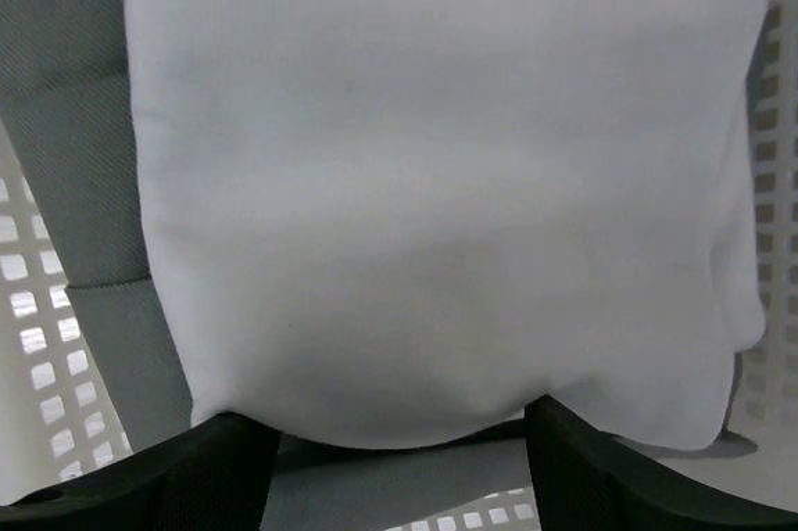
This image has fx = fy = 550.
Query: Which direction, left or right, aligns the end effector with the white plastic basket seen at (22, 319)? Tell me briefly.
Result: Left for the white plastic basket seen at (22, 319).
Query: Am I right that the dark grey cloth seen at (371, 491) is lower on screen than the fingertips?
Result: Yes.
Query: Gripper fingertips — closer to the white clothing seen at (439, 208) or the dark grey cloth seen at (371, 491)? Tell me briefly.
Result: The nearer one: the dark grey cloth.
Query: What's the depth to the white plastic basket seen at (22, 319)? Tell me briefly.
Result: Roughly 14.5 centimetres.
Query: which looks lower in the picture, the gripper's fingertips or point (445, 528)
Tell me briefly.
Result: In the picture, point (445, 528) appears lower than the gripper's fingertips.
